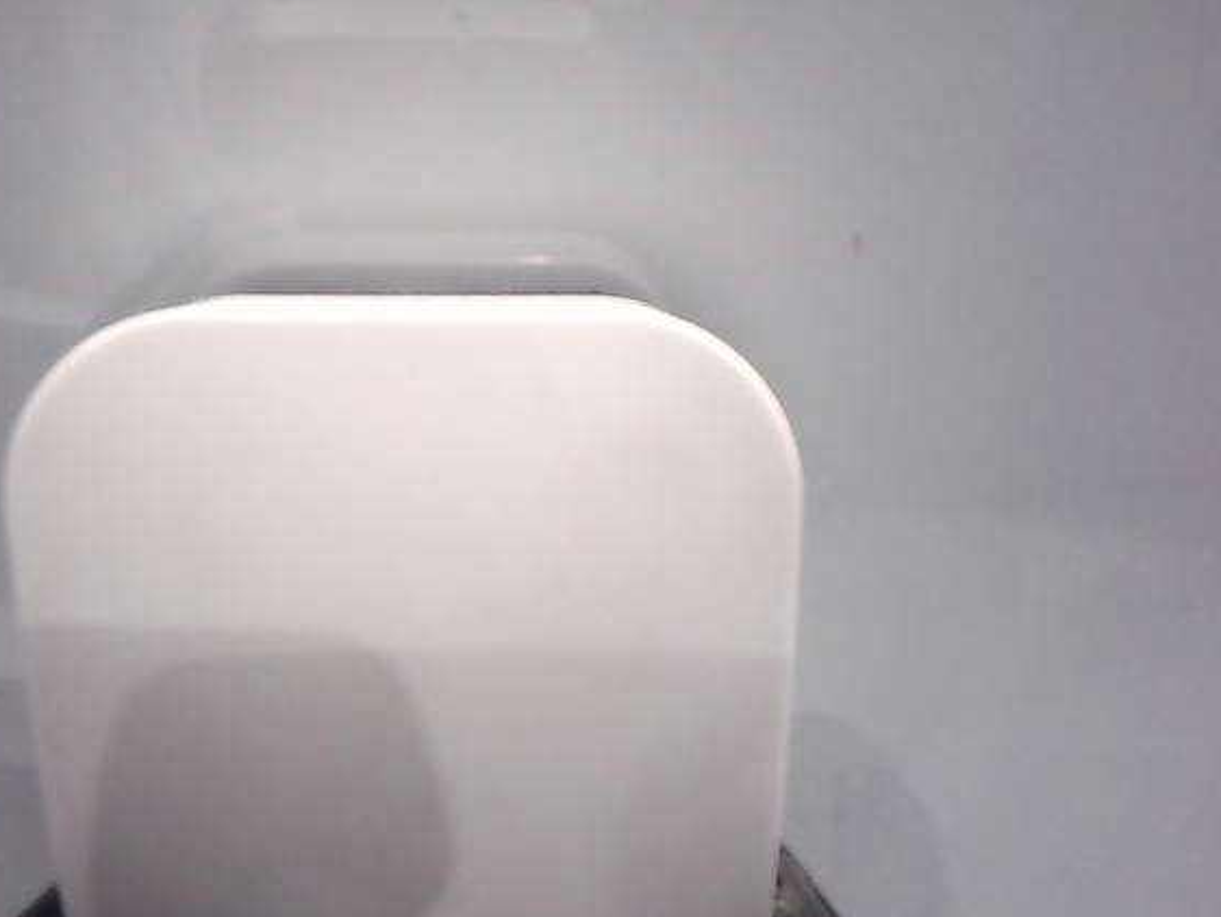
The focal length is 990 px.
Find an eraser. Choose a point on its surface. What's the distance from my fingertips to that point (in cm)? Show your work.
Where the fingertips would meet: at (445, 866), depth ≈ 9.6 cm
Eraser: at (409, 639), depth ≈ 7.3 cm
Ahead = object depth − fingertip depth = 7.3 − 9.6 = -2.3 cm
Right of the fingertips ≈ -0.1 cm
Down from the fingertips ≈ -2.5 cm
Total distance = √(ahead² + right² + down²) = √((-2.3)² + (-0.1)² + (-2.5)²) = 3.4 cm
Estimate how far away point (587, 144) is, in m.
0.097
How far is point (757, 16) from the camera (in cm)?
9.5
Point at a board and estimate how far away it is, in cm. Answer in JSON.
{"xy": [1002, 290], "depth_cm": 10.4}
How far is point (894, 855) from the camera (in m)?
0.124
